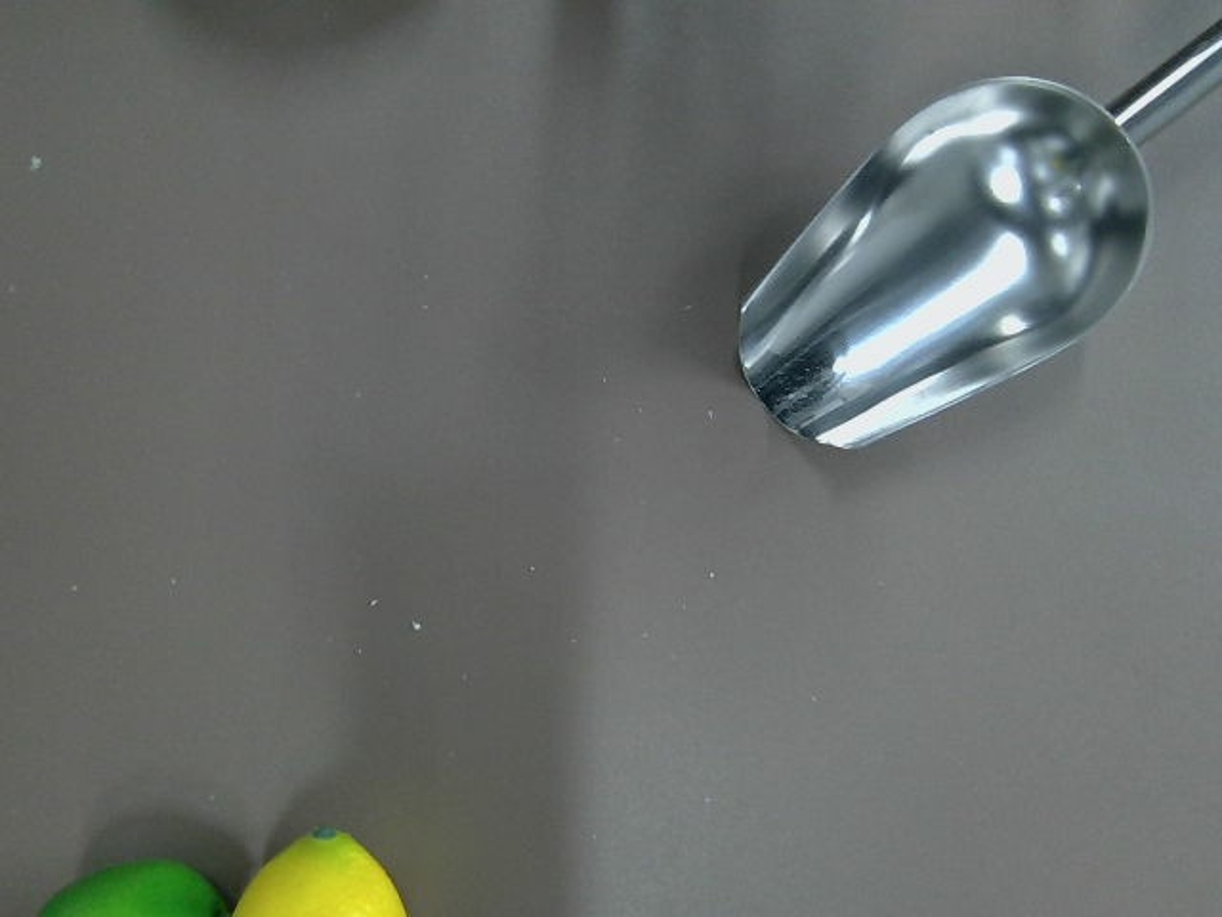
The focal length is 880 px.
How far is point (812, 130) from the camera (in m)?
0.348
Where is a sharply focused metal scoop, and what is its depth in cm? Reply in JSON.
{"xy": [982, 239], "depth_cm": 31.7}
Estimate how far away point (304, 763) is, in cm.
35.5
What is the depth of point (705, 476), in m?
0.348
